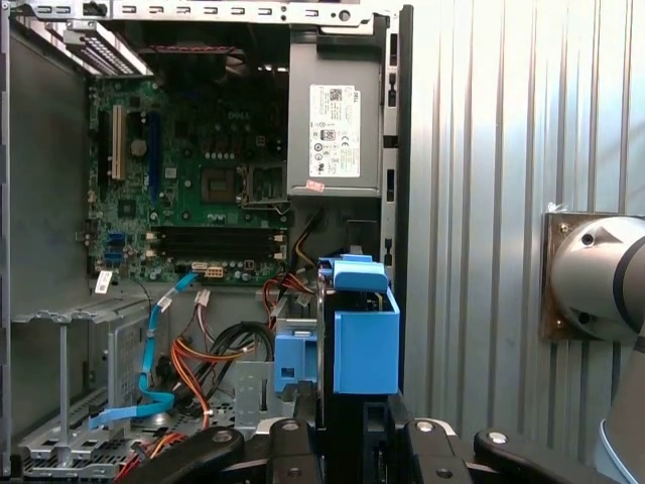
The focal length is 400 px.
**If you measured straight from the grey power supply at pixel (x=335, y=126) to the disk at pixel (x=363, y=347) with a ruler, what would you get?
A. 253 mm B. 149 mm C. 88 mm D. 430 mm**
A. 253 mm

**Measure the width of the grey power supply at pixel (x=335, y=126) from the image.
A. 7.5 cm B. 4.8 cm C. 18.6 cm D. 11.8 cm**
A. 7.5 cm

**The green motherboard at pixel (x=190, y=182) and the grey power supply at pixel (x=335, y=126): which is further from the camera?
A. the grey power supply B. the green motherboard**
B. the green motherboard

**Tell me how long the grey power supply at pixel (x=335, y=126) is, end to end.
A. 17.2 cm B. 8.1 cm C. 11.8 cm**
C. 11.8 cm

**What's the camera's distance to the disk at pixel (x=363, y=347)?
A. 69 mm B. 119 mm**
B. 119 mm

